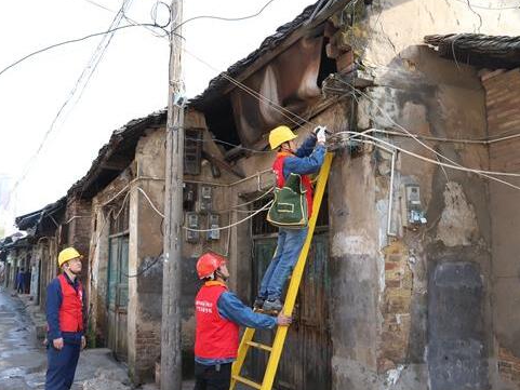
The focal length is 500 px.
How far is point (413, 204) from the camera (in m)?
4.488
